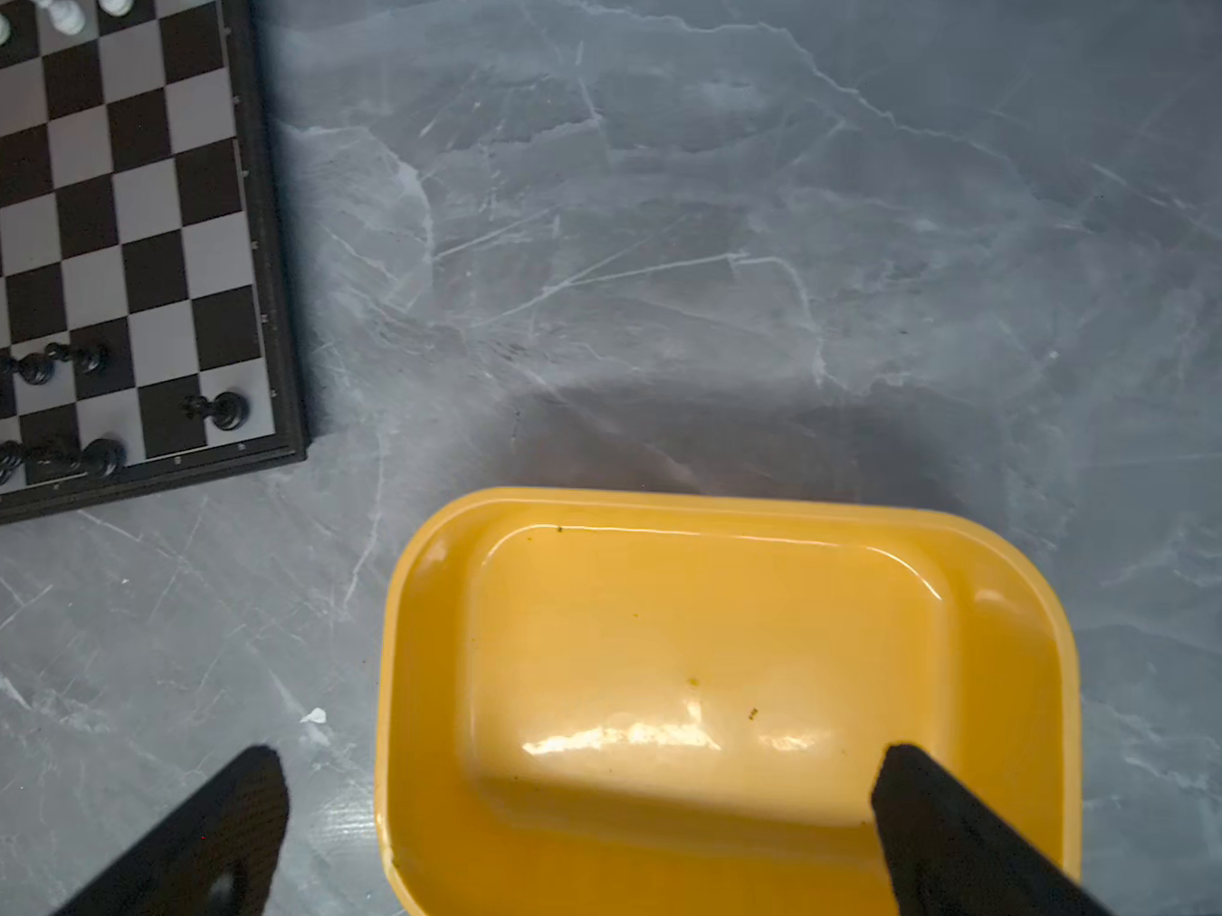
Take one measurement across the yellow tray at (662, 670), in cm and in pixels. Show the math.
Real span ≈ 24.3 cm
Edge pixels: (379, 726), (1079, 763)
Span in pixels = √((1079 - 379)² + (763 - 726)²) = 701 px
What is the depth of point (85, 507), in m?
0.313
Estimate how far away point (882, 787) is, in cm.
9.4
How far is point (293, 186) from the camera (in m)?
0.326
